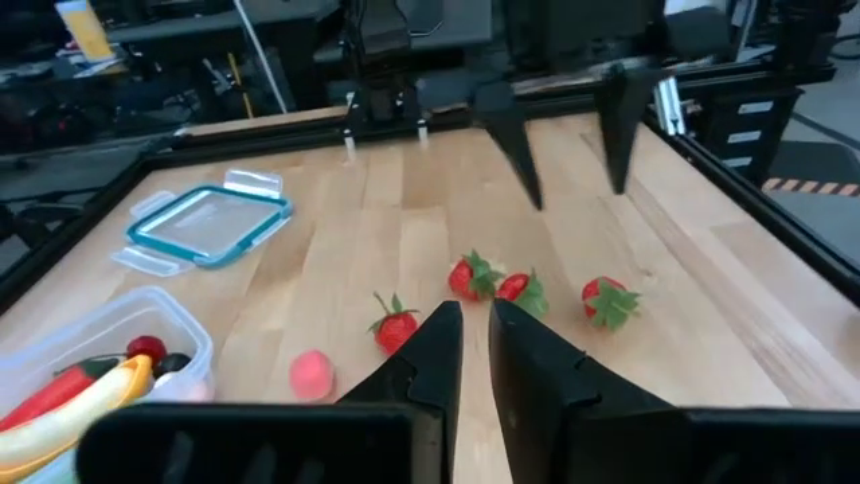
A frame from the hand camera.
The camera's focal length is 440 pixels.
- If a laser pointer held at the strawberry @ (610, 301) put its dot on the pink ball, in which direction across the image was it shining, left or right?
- left
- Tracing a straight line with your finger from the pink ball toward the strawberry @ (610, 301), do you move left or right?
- right
